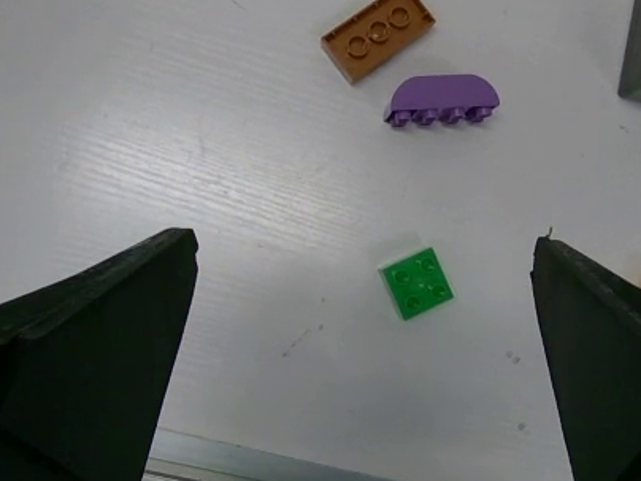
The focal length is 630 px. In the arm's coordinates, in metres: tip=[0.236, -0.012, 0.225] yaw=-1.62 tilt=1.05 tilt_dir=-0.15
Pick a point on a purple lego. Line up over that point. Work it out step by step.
Purple lego: pixel (426, 100)
Going straight down, the gripper lands at: (315, 265)
Offset right in the picture ≈ 0.058 m
Offset up in the picture ≈ 0.091 m
Picture right, in the arm's axes = (cos(yaw), sin(yaw)) = (cos(-1.62), sin(-1.62)) = (-0.049, -0.999)
Picture up, in the arm's axes = (-sin(yaw), cos(yaw)) = (0.999, -0.049)
Move = offset right · picture right + offset up · picture up = 0.058 · (-0.049, -0.999) + 0.091 · (0.999, -0.049) = (0.088, -0.062) m
Goal = tip + move = (0.236, -0.012) + (0.088, -0.062) = (0.324, -0.074) m
Distance to move = √(0.088² + (-0.062)²) = 0.108 m
Already lined up (within 0.02 m)? 0.108 ≥ 0.02, so no
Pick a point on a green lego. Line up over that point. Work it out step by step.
Green lego: pixel (414, 280)
Going straight down, the gripper lands at: (315, 265)
Offset right in the picture ≈ 0.054 m
Offset up in the picture ≈ -0.008 m
Picture right, in the arm's axes = (cos(yaw), sin(yaw)) = (cos(-1.62), sin(-1.62)) = (-0.049, -0.999)
Picture up, in the arm's axes = (-sin(yaw), cos(yaw)) = (0.999, -0.049)
Move = offset right · picture right + offset up · picture up = 0.054 · (-0.049, -0.999) + (-0.008) · (0.999, -0.049) = (-0.011, -0.054) m
Goal = tip + move = (0.236, -0.012) + (-0.011, -0.054) = (0.225, -0.066) m
Distance to move = √((-0.011)² + (-0.054)²) = 0.055 m
Already lined up (within 0.02 m)? 0.055 ≥ 0.02, so no
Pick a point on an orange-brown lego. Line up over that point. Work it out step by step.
Orange-brown lego: pixel (394, 21)
Going straight down, the gripper lands at: (315, 265)
Offset right in the picture ≈ 0.043 m
Offset up in the picture ≈ 0.144 m
Picture right, in the arm's axes = (cos(yaw), sin(yaw)) = (cos(-1.62), sin(-1.62)) = (-0.049, -0.999)
Picture up, in the arm's axes = (-sin(yaw), cos(yaw)) = (0.999, -0.049)
Move = offset right · picture right + offset up · picture up = 0.043 · (-0.049, -0.999) + 0.144 · (0.999, -0.049) = (0.142, -0.050) m
Goal = tip + move = (0.236, -0.012) + (0.142, -0.050) = (0.378, -0.062) m
Distance to move = √(0.142² + (-0.050)²) = 0.151 m
Already lined up (within 0.02 m)? 0.151 ≥ 0.02, so no
